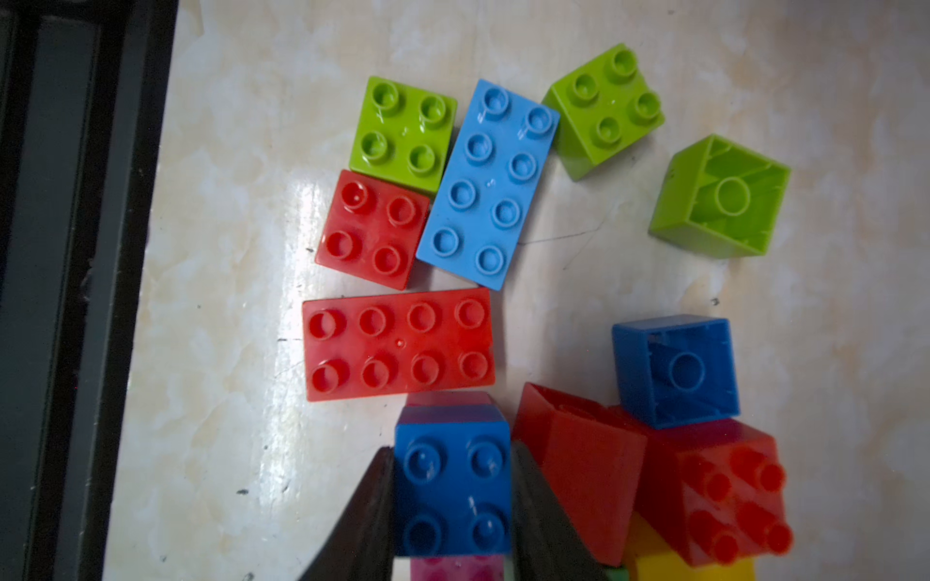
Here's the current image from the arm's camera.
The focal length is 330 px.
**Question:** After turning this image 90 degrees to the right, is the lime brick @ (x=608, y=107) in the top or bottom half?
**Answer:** Bottom

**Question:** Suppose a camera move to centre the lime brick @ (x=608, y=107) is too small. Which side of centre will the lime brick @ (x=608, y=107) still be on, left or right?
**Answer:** Right

